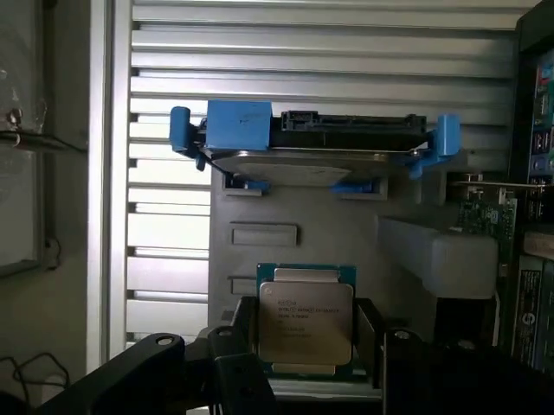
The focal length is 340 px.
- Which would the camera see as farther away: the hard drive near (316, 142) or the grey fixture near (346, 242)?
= grey fixture
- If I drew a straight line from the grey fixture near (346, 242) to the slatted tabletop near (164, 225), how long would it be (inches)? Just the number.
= 6.3
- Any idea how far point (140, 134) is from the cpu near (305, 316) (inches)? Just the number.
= 9.3
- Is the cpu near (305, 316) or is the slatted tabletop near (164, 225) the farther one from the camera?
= slatted tabletop
